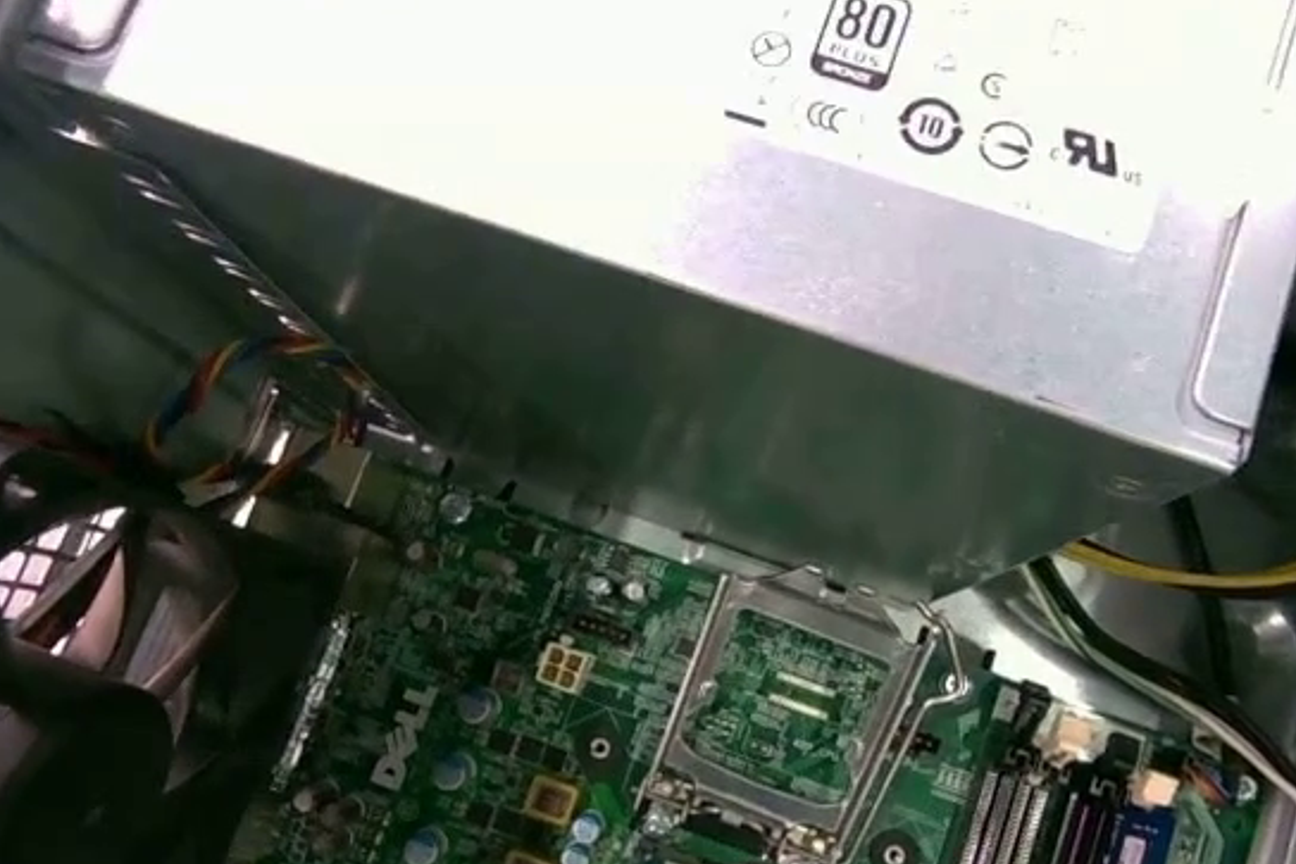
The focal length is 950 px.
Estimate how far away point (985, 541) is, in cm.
15.2
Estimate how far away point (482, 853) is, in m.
0.226
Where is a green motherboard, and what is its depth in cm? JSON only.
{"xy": [456, 841], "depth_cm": 22.6}
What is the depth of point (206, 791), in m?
0.174
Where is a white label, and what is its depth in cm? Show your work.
Position in the image: (997, 91)
Opposite edges: (736, 43), (1162, 121)
Span in pixels = √((1162 - 736)² + (121 - 43)²) = 433 px
True span ≈ 4.7 cm
Distance from the camera = focal length × true span / span in pixels = 950 × 4.7 / 433 = 10.3 cm
